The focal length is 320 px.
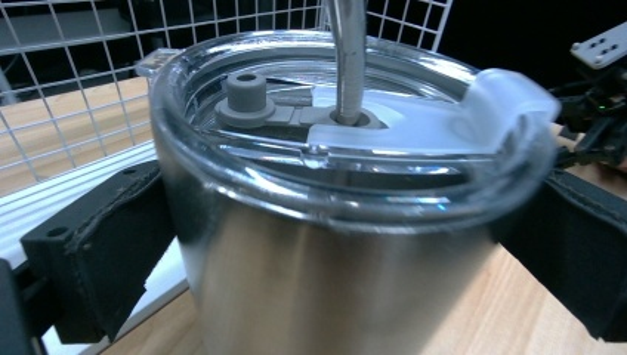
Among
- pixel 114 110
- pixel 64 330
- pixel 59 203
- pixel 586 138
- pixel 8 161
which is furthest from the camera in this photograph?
pixel 114 110

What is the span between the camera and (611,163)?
0.301 m

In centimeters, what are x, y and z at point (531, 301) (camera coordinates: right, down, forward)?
(15.2, 8.6, 22.3)

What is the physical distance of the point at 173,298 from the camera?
0.638 ft

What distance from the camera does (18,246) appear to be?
8.06 inches

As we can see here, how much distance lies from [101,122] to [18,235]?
6.06 inches

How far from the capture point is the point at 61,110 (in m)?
0.335

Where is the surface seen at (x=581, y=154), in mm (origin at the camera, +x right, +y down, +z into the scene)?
(256, -22, 304)

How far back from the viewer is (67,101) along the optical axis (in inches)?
13.75

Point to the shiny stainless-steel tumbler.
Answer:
(326,274)

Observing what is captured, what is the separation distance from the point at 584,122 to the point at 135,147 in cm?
45.3

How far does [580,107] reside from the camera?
0.336m

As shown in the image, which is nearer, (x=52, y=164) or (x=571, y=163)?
(x=52, y=164)

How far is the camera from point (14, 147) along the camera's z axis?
0.938ft

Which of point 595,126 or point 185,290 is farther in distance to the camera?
point 595,126

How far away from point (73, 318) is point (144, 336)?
140 millimetres

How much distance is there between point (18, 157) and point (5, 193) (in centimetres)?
5.0

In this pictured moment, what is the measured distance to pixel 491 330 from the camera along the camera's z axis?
20.3 cm
